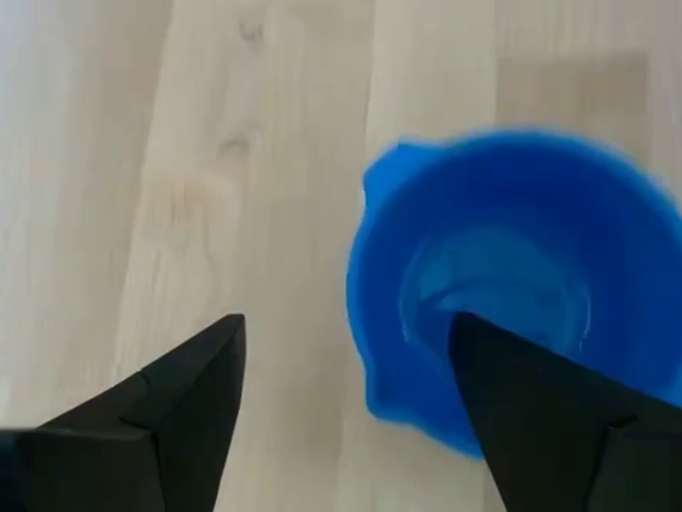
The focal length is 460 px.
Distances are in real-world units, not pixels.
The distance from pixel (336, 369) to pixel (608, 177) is 9.8 cm.
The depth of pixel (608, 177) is 11.4 cm.
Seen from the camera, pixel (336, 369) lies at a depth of 15.9 cm.
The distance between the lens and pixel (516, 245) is 15.1 cm.
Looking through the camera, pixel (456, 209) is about 14.5 cm away.
